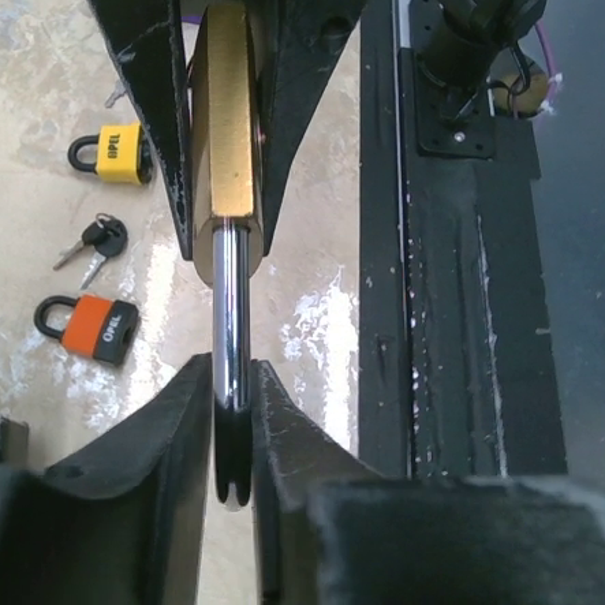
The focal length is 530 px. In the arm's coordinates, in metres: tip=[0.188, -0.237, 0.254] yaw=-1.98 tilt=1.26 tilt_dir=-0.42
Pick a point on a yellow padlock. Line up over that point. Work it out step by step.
Yellow padlock: pixel (124, 161)
Spot straight below the gripper: (230, 370)
Error right in the image ≈ -0.090 m
Error up in the image ≈ 0.223 m
Image right, in the arm's axes = (cos(yaw), sin(yaw)) = (cos(-1.98), sin(-1.98)) = (-0.398, -0.917)
Image up, in the arm's axes = (-sin(yaw), cos(yaw)) = (0.917, -0.398)
Move = error right × image right + error up × image up = -0.090 × (-0.398, -0.917) + 0.223 × (0.917, -0.398) = (0.240, -0.006) m
Target = tip + move = (0.188, -0.237) + (0.240, -0.006) = (0.428, -0.243) m
Length of the move = √(0.240² + (-0.006)²) = 0.240 m
Already lined up (within 0.02 m)? 0.240 ≥ 0.02, so no
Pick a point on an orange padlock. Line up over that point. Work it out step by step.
Orange padlock: pixel (101, 327)
Spot straight below the gripper: (230, 370)
Error right in the image ≈ -0.094 m
Error up in the image ≈ 0.086 m
Image right, in the arm's axes = (cos(yaw), sin(yaw)) = (cos(-1.98), sin(-1.98)) = (-0.398, -0.917)
Image up, in the arm's axes = (-sin(yaw), cos(yaw)) = (0.917, -0.398)
Move = error right × image right + error up × image up = -0.094 × (-0.398, -0.917) + 0.086 × (0.917, -0.398) = (0.116, 0.052) m
Target = tip + move = (0.188, -0.237) + (0.116, 0.052) = (0.304, -0.185) m
Length of the move = √(0.116² + 0.052²) = 0.127 m
Already lined up (within 0.02 m)? 0.127 ≥ 0.02, so no
